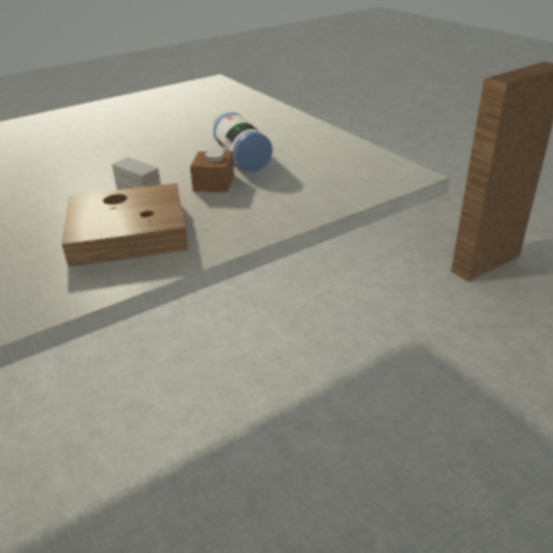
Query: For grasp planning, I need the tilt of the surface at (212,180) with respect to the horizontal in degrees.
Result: 90 degrees
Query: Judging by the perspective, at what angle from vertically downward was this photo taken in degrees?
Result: 55 degrees
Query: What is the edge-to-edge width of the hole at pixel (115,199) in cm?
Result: 3.8cm
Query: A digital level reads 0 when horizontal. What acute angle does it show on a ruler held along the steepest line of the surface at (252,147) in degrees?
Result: 90 degrees
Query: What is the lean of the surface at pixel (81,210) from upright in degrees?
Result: 90 degrees
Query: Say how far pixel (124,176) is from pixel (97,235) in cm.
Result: 20.5cm
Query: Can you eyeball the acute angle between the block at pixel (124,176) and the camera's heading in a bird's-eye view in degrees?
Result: 49 degrees
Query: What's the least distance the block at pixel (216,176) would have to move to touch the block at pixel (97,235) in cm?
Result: 4.5cm
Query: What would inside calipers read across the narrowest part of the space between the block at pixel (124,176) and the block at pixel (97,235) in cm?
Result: 3.0cm
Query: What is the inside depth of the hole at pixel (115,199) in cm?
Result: 1.2cm
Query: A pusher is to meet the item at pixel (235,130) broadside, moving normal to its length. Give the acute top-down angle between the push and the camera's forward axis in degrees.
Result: 66 degrees
